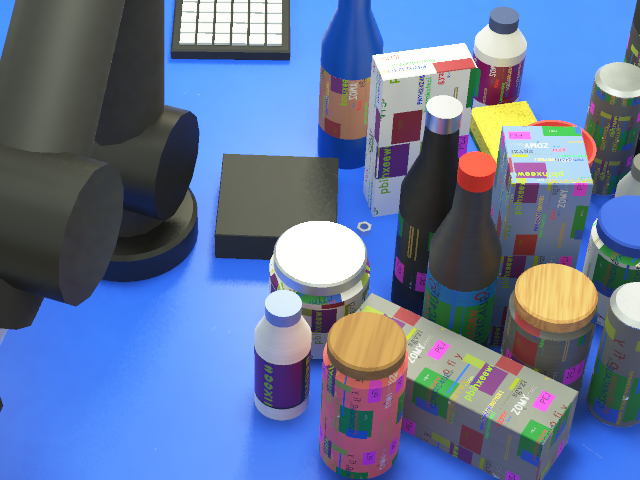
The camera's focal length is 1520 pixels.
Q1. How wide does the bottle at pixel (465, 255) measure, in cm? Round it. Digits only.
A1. 6

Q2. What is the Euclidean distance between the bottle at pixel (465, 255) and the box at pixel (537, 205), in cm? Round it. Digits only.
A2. 7

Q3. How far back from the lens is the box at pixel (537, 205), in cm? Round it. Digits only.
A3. 125

